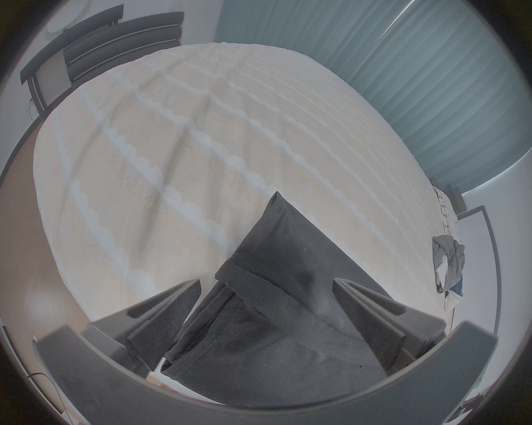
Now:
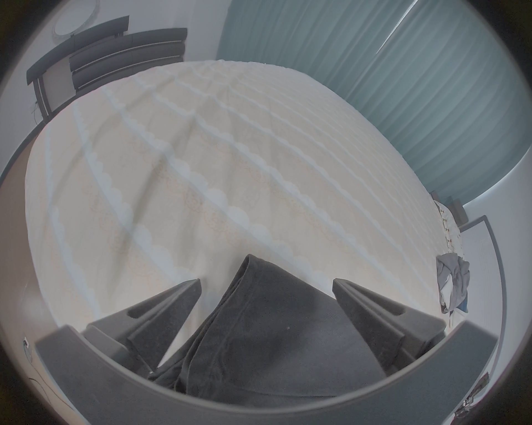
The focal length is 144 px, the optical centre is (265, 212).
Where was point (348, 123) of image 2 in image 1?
[349, 105]
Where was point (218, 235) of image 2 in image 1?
[240, 194]
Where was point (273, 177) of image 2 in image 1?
[283, 149]
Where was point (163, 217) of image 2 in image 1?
[191, 179]
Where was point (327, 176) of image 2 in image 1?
[330, 151]
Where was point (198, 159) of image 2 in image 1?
[217, 132]
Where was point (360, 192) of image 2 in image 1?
[360, 168]
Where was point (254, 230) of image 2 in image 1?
[270, 191]
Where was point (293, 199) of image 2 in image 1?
[301, 168]
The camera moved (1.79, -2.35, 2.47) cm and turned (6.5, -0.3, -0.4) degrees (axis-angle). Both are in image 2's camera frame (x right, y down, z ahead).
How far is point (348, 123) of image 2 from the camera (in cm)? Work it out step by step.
In image 1: (349, 105)
Lens distortion: too large to triangulate
Estimated depth: about 45.2 cm
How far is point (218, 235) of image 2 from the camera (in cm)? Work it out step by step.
In image 1: (240, 194)
Lens distortion: small
With the camera's turn undone = (240, 194) rotated by (-6.5, 0.3, 0.4) degrees = (241, 210)
Parallax in y = 210 - 235 = -25 px
Pixels from centre = 210 - 212 = -2 px
Depth = (focal length * move down - pixels from centre * move ahead) / parallax = (144 * (-2.35) - (-2) * 2.47) / (-25) = (-338.4 - (-4.94)) / (-25) = -333.46 / (-25) = 13.3 cm
